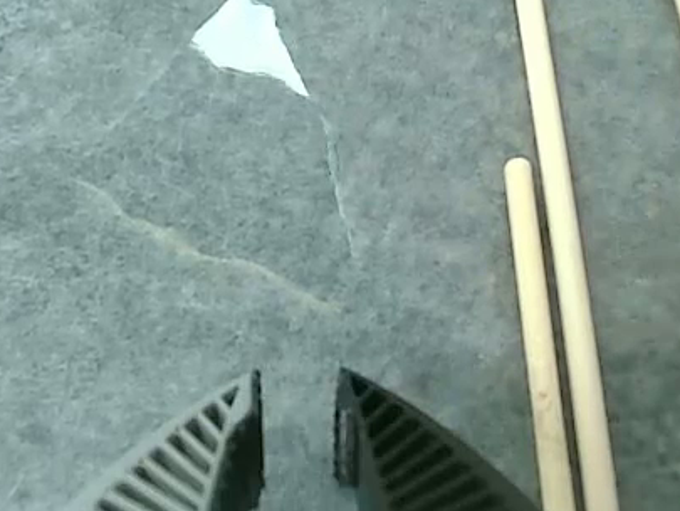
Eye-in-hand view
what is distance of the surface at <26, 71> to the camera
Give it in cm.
Estimated at 17.1 cm.
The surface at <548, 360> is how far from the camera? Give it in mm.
About 148 mm.
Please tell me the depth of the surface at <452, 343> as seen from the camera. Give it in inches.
About 6.0 in from the camera.
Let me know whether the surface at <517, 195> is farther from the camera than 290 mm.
no
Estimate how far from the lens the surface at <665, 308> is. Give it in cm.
Roughly 15.3 cm from the viewpoint.
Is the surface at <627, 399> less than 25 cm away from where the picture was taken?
yes
